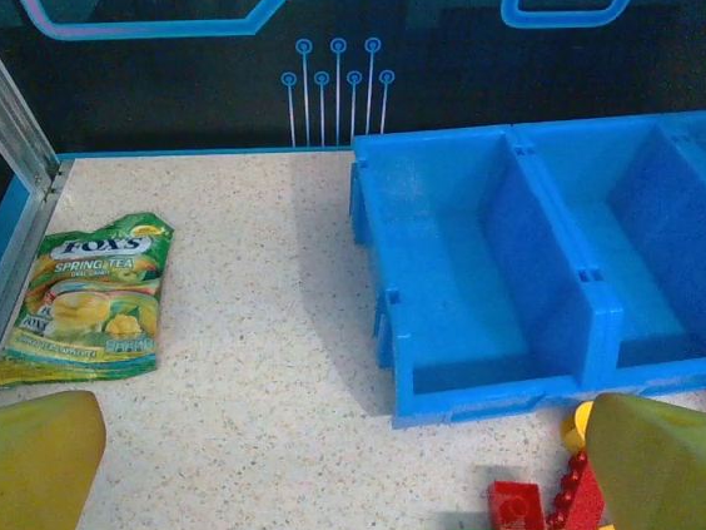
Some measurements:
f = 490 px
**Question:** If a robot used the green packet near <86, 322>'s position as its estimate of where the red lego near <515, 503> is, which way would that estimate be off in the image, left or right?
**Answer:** left

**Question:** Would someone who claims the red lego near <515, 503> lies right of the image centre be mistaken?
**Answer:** no

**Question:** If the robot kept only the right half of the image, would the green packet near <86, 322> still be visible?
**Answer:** no

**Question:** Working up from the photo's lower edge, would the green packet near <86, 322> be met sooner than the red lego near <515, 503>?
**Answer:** no

